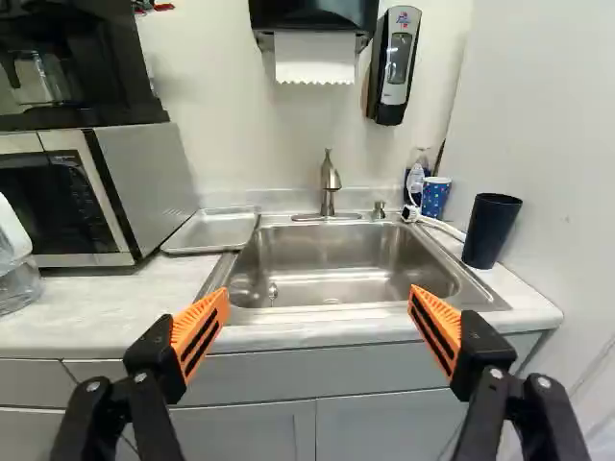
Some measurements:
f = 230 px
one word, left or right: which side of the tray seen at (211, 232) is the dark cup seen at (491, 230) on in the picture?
right

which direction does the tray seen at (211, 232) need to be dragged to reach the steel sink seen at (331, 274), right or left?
right

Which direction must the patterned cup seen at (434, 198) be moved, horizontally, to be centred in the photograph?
left

